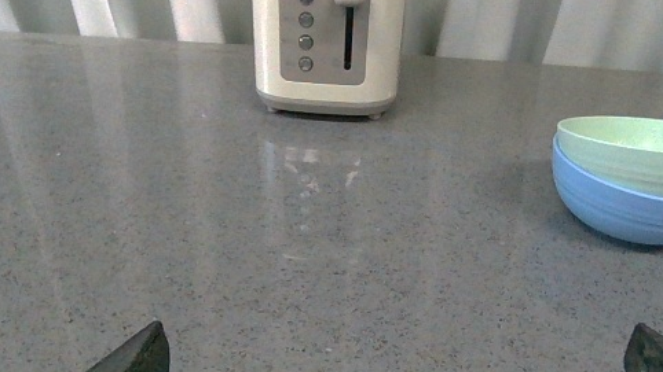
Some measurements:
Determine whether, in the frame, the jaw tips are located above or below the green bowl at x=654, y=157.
Below.
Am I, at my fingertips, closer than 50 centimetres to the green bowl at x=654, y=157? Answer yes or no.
Yes.
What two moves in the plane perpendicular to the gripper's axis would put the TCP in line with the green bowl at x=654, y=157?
Right by 18.6 centimetres / down by 6.2 centimetres.
